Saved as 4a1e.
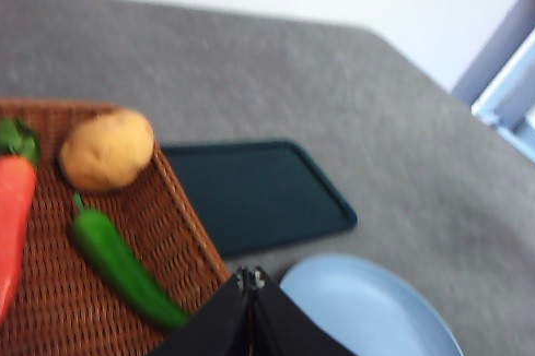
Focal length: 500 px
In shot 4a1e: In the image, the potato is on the left.
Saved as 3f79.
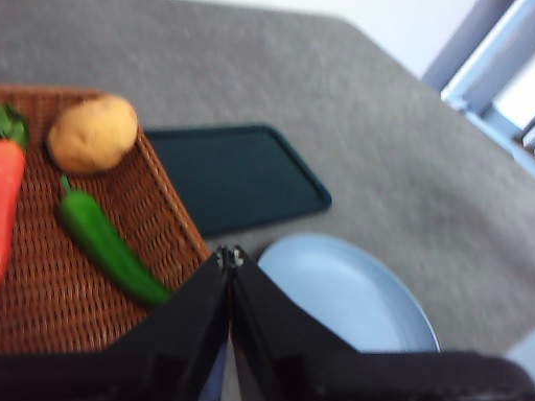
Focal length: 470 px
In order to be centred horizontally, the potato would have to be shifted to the right.
